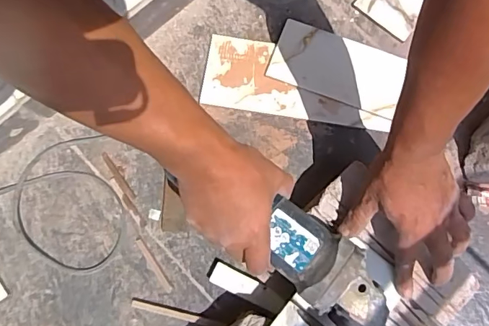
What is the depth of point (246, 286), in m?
0.551
